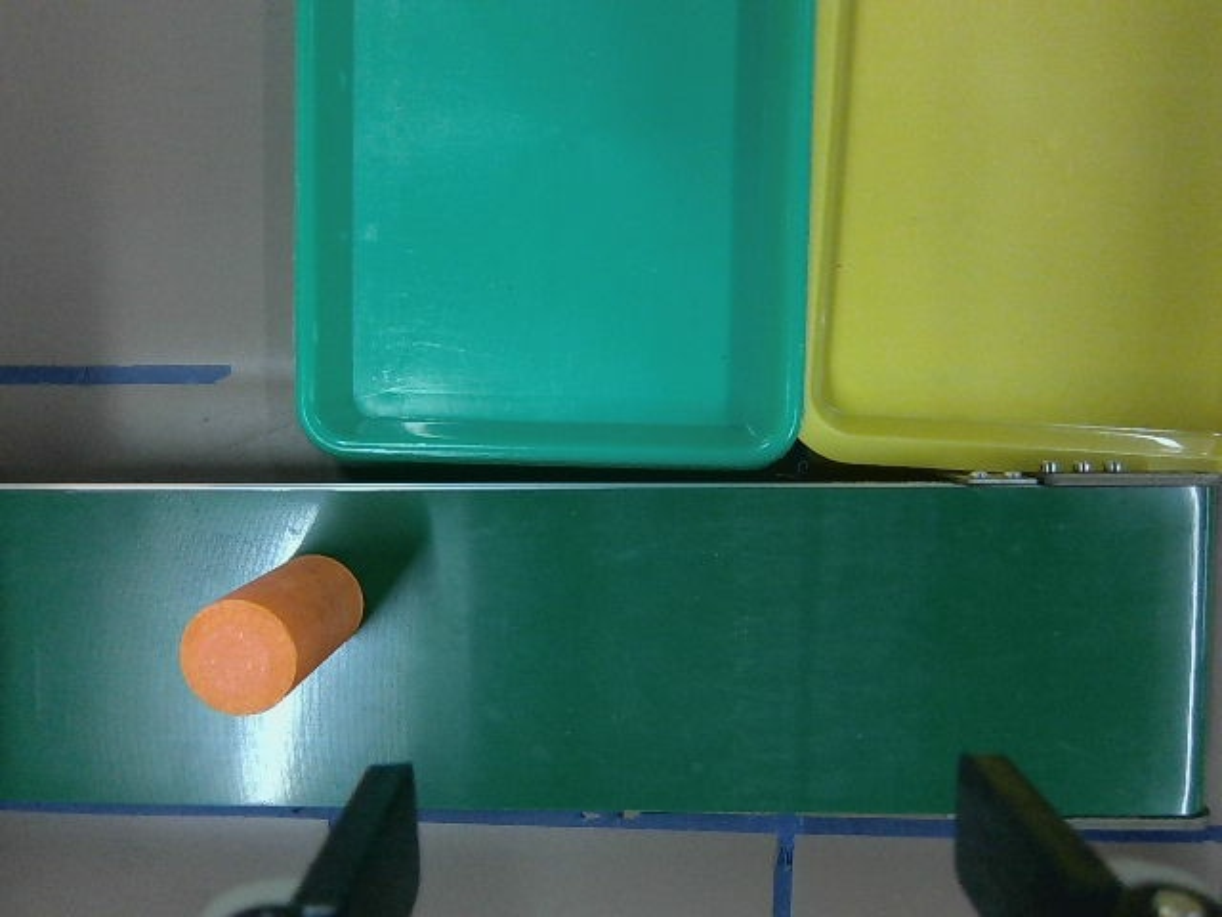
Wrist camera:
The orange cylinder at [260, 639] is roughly four centimetres across.
